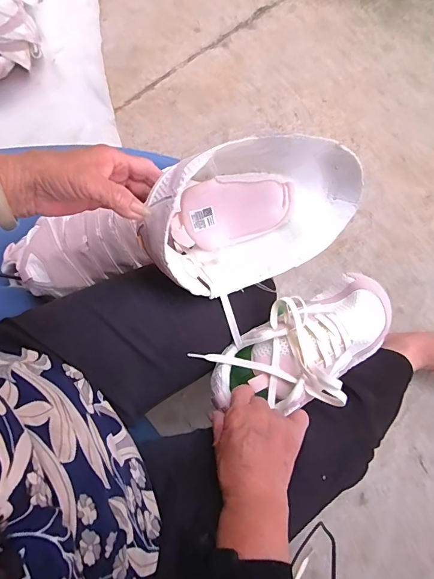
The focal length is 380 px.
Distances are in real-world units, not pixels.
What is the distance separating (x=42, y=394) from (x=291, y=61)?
0.955m

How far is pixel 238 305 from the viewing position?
444mm

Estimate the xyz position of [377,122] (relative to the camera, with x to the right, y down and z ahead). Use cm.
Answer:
(38.3, -39.8, 89.5)

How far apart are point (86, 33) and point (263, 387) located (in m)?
0.954

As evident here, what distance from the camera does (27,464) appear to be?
0.234m

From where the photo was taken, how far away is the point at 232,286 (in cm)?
41.3

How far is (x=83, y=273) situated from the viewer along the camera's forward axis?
0.519 metres

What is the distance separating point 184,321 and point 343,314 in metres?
0.180

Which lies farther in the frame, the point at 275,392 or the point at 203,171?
the point at 275,392

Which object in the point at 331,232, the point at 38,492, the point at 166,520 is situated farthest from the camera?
the point at 331,232

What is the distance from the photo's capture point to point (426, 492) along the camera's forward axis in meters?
0.719

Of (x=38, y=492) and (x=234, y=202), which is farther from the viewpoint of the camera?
(x=234, y=202)

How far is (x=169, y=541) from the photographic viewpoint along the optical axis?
0.350 m

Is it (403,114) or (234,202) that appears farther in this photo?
(403,114)

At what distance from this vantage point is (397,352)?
25.29 inches

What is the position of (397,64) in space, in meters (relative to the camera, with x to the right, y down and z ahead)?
(0.446, -0.555, 0.927)

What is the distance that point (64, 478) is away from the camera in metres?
0.277

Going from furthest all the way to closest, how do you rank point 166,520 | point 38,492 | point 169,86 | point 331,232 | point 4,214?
point 169,86
point 331,232
point 166,520
point 4,214
point 38,492

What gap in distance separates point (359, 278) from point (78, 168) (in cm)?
32.8

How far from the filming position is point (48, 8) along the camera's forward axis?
0.928 meters

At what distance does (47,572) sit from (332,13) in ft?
3.983

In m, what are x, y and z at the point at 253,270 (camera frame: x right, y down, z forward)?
(0.041, -0.022, 0.417)

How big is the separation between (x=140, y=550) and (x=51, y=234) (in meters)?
0.392
